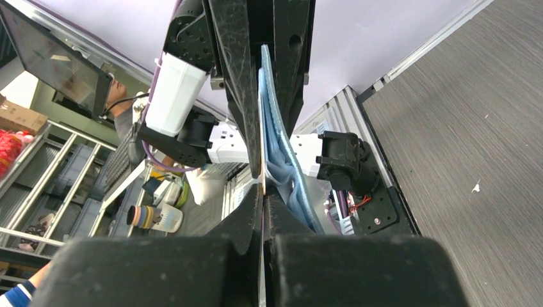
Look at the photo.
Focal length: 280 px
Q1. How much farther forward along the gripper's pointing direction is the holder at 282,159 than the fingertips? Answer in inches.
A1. 0.4 in

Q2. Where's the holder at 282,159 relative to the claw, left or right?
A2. right

